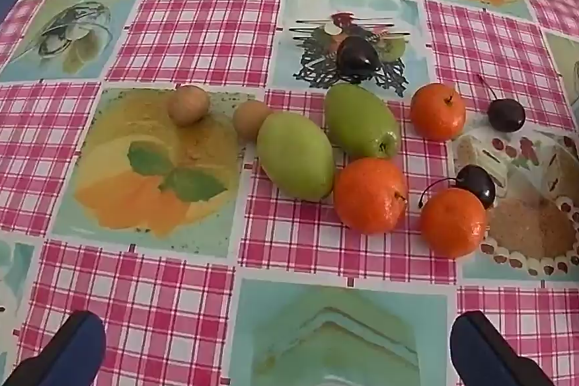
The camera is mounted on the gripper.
The photo shows the tangerine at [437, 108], relative to the green fruit at [295, 151], on the right.
The vertical direction in the picture that takes the orange at [371, 186] to the tangerine is up.
